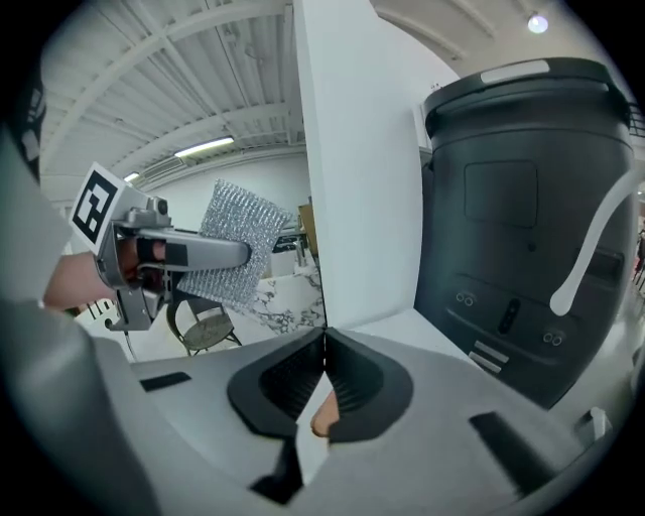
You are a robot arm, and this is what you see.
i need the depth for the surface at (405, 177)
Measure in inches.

~11.7in

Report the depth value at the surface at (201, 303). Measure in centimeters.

~97.2cm

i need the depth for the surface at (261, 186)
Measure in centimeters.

~360.6cm

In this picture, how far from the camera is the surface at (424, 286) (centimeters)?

~41.4cm

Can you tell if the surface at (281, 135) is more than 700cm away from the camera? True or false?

false

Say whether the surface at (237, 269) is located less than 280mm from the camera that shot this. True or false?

true

